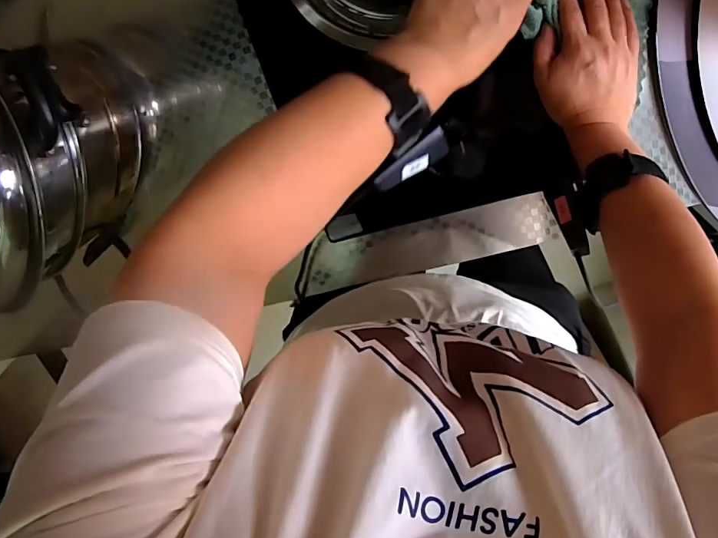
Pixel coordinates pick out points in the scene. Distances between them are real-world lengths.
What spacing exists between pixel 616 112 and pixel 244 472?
0.388m

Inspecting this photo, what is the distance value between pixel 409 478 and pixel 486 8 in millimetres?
301

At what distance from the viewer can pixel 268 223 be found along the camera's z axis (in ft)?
0.888

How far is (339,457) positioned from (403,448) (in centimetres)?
2.7

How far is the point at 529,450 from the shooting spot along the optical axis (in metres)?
0.193

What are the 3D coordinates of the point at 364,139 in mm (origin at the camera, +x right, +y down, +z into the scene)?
(3, -84, 298)

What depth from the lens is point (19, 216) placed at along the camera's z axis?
31.2 cm

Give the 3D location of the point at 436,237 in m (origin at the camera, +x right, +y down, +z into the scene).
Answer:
(0.093, -0.037, 0.563)

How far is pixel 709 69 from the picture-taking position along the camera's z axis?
32.8cm

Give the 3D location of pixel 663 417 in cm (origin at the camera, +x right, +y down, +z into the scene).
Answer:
(17.1, 8.6, 21.7)

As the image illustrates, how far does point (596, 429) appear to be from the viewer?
198 millimetres

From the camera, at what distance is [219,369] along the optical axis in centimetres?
21.3

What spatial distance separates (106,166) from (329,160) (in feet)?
0.898

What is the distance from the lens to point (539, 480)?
181mm

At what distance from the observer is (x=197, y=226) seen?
9.72 inches

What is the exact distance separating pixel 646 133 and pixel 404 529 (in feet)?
1.395

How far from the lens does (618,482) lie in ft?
0.560
